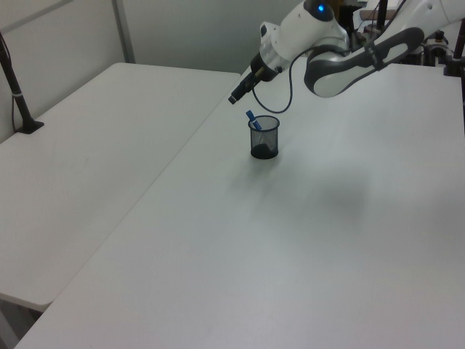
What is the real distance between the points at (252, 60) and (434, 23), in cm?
42.1
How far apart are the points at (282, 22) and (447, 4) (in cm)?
33.5
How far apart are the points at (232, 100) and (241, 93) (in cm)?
6.6
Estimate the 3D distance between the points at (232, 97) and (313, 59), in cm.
26.4
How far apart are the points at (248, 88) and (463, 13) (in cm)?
48.9
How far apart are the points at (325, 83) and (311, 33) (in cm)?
11.4
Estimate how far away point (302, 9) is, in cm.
95.2
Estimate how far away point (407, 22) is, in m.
0.88
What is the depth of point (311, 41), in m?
0.99
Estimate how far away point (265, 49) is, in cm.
105.3
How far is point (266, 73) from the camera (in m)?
1.09
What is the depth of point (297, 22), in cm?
96.2
